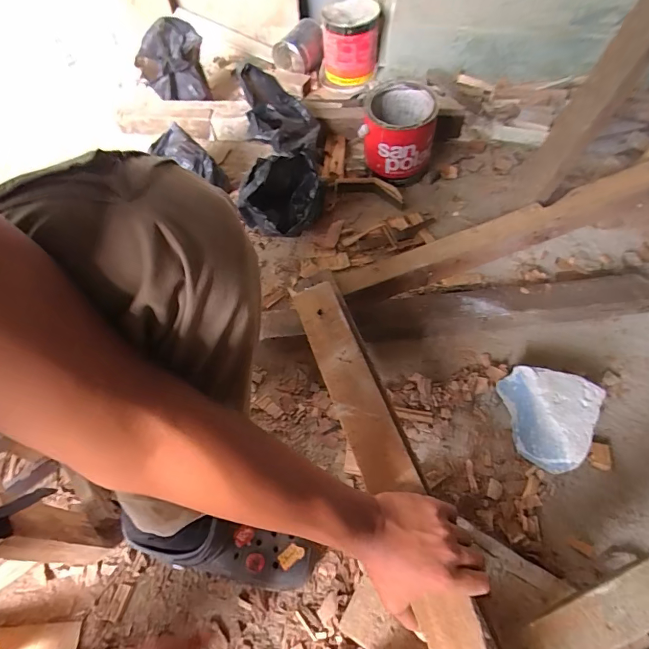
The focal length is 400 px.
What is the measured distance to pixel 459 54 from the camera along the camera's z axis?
41.66 inches

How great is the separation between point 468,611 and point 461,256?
45.2 centimetres

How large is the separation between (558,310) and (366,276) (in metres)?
0.342

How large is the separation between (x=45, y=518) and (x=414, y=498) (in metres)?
0.406

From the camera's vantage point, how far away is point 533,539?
1.744 ft

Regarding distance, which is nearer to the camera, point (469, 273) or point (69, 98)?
point (469, 273)

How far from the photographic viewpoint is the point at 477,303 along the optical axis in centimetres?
69.1

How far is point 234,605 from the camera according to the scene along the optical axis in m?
0.515

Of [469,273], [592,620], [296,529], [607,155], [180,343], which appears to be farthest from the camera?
[607,155]

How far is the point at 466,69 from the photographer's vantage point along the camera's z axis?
1.121 metres

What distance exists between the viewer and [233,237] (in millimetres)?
244

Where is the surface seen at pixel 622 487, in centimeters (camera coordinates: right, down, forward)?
(42.0, 22.9, 56.9)

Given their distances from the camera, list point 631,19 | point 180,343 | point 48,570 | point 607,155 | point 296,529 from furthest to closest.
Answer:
point 607,155 > point 48,570 > point 631,19 > point 296,529 > point 180,343

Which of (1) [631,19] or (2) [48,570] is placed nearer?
(1) [631,19]

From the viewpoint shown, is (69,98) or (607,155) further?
(69,98)

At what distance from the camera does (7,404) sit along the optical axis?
176 millimetres

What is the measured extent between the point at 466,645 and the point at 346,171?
2.794 ft

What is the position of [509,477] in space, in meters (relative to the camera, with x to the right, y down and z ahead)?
(0.266, 0.221, 0.581)

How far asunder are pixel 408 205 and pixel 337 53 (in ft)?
1.905

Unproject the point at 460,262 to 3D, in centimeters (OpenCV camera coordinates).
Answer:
(21.4, -9.7, 63.6)

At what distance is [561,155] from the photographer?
0.583m

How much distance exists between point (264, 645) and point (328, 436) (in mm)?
267

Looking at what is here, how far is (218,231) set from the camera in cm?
23.4
